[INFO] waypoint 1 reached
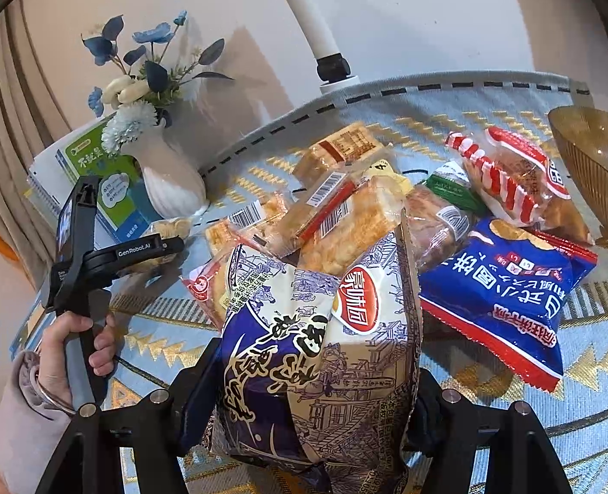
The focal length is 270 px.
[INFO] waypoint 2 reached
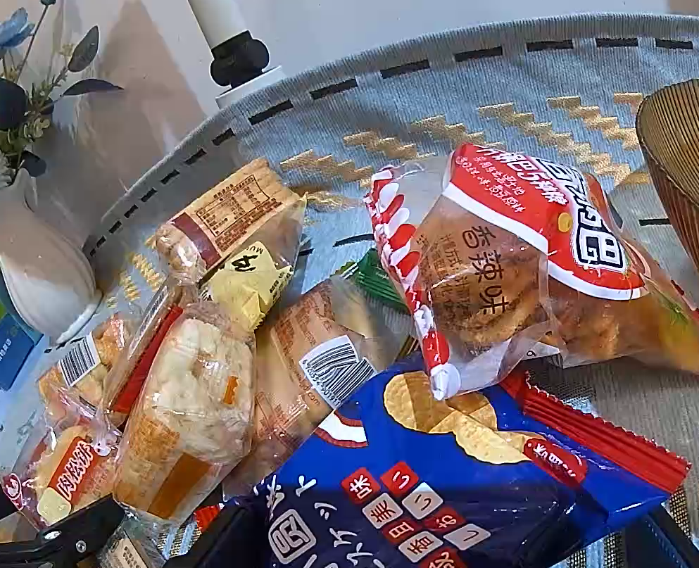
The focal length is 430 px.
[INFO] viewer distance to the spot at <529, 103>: 21.8 centimetres.
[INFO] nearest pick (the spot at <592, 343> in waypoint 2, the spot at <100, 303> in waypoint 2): The spot at <592, 343> in waypoint 2.
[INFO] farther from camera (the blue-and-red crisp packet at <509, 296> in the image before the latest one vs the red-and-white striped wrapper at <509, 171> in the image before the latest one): The red-and-white striped wrapper.
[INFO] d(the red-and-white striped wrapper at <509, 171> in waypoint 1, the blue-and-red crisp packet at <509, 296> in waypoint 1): 7.5 centimetres.
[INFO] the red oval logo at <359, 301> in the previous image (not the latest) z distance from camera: 7.7 centimetres.
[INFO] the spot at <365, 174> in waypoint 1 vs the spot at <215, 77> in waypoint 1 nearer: The spot at <365, 174> in waypoint 1.
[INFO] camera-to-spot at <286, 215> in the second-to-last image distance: 19.6 centimetres.
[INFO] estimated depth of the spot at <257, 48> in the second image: 23.4 centimetres.
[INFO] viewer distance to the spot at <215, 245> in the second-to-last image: 21.2 centimetres.
